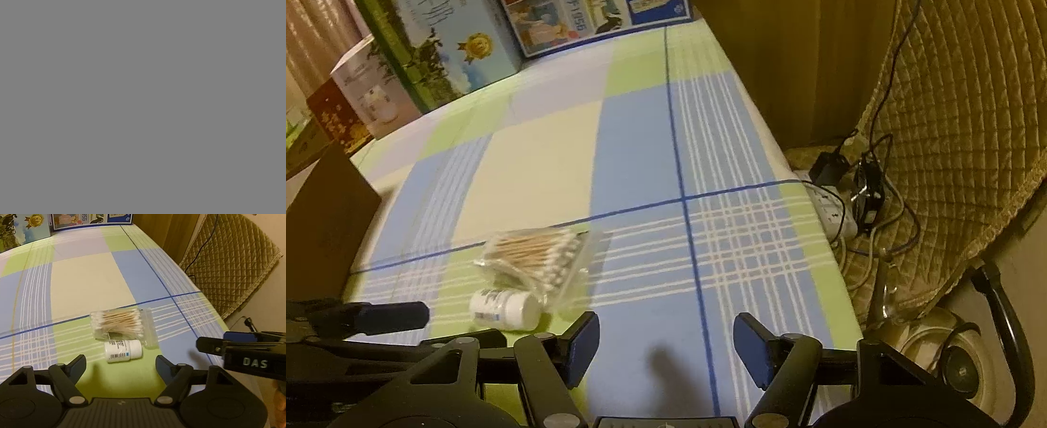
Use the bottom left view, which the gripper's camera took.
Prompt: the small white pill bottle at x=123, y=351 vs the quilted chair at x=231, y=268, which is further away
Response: The quilted chair.

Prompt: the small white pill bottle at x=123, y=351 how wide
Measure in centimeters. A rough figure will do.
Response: 3 cm.

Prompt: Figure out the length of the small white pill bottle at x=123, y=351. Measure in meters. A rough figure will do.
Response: 0.05 m.

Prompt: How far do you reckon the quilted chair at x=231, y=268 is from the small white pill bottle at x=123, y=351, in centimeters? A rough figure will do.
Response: 65 cm.

